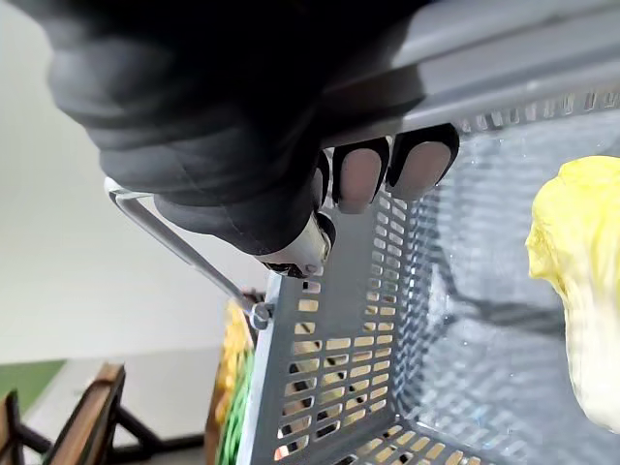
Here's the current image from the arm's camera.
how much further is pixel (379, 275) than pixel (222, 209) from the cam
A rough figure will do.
It's 23 centimetres farther away.

